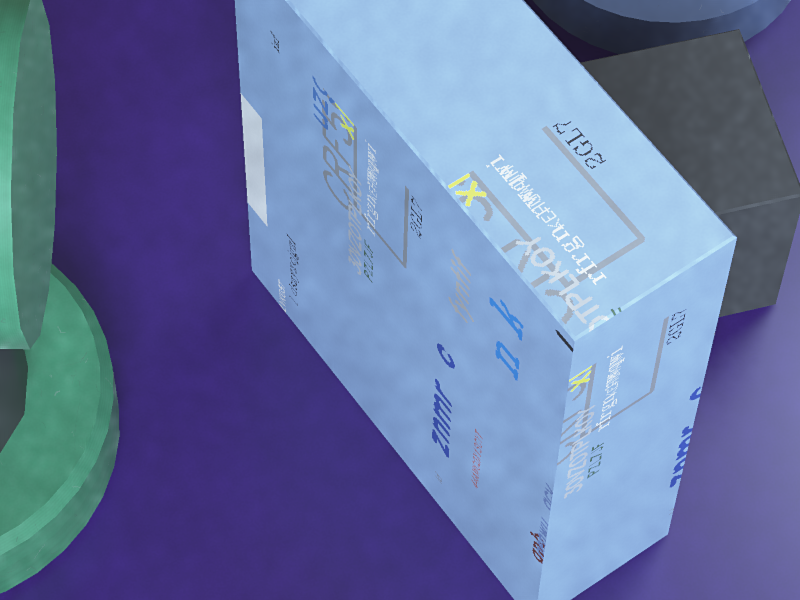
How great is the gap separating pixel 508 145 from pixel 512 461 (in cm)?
11.5

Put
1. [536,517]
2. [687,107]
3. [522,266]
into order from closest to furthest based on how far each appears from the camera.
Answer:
[522,266] → [536,517] → [687,107]

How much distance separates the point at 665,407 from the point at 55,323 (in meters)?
0.218

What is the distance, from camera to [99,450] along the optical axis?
91.1 cm

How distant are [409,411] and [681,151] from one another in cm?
12.5

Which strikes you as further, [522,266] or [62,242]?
[62,242]

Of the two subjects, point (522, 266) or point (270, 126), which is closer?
point (522, 266)

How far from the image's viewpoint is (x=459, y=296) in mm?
807

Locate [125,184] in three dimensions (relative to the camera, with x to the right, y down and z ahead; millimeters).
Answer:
(-98, -41, 998)

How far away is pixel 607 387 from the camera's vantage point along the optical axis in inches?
31.09

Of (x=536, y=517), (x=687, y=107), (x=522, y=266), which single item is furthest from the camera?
(x=687, y=107)

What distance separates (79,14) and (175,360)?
151 mm

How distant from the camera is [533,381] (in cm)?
79.2

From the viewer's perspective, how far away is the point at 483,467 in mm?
873

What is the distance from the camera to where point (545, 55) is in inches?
31.17

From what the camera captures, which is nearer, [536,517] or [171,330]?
[536,517]

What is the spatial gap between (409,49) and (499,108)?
3.2 cm

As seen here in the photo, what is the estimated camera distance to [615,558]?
91.7 cm

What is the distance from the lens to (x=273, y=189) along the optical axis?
90.8 centimetres

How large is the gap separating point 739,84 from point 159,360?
22.0 centimetres

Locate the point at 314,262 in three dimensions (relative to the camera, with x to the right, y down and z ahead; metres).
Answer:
(-0.028, -0.012, 0.912)

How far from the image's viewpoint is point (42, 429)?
910 millimetres

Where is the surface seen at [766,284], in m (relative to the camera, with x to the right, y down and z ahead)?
(0.127, -0.005, 0.962)
